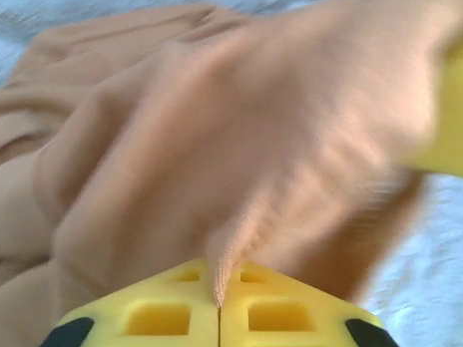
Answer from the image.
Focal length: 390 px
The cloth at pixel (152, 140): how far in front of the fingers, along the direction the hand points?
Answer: It's 0.5 inches.
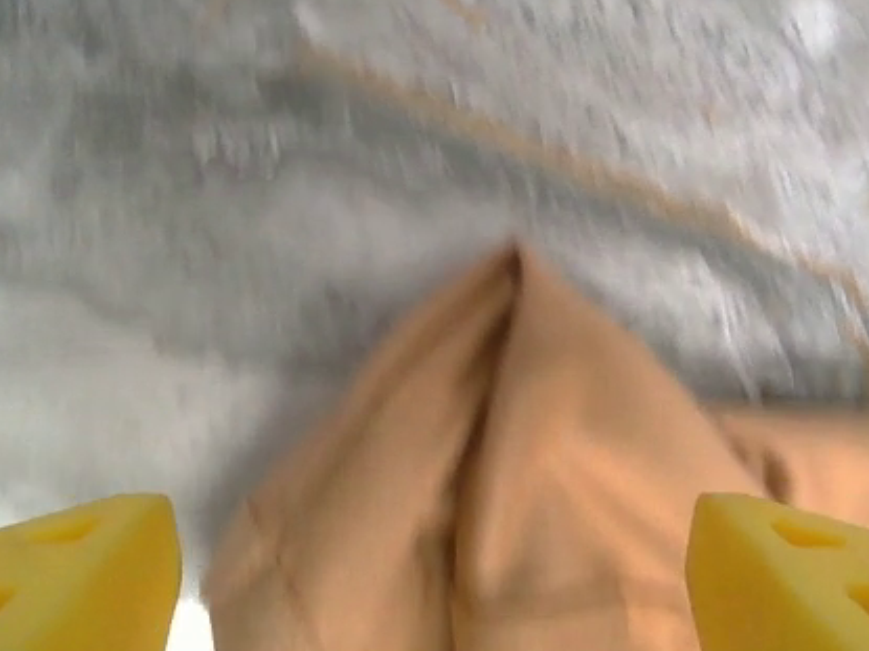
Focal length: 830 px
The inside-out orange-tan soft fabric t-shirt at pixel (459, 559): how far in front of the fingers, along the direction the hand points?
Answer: It's 0.7 inches.
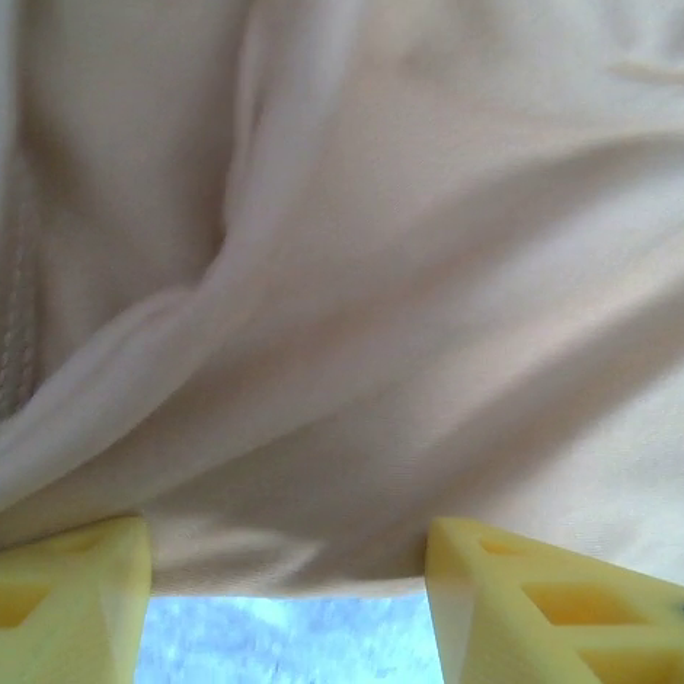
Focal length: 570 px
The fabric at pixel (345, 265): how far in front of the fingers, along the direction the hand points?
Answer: It's 0.7 inches.
